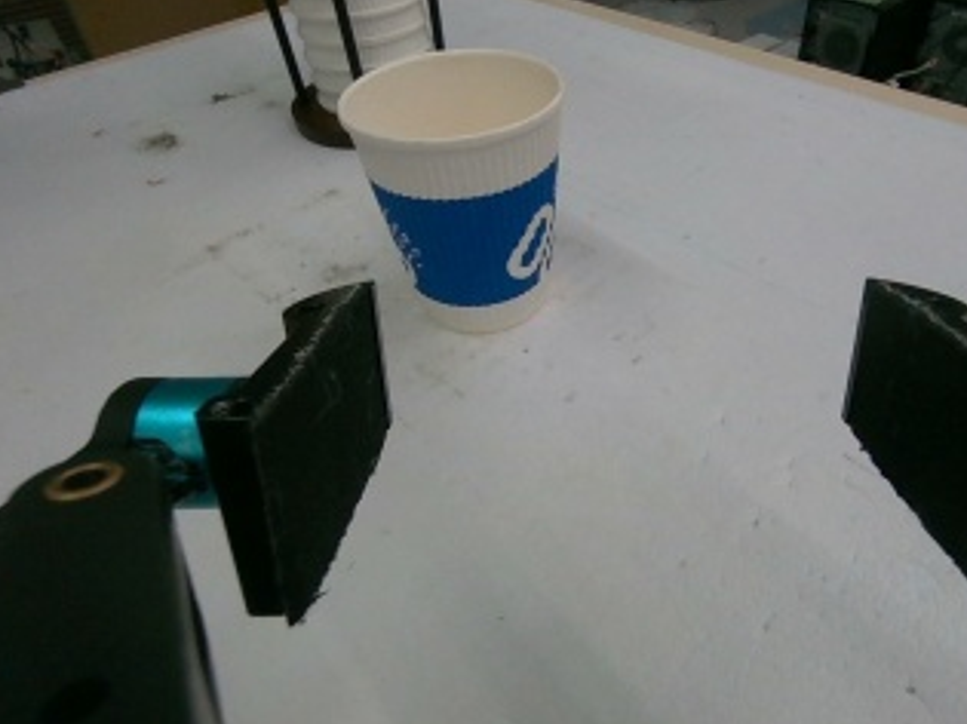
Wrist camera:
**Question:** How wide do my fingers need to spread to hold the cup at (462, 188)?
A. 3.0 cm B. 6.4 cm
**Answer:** B.

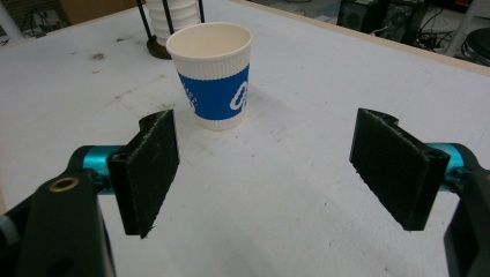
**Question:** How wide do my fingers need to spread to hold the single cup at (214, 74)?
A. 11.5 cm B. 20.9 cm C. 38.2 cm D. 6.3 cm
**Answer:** D.

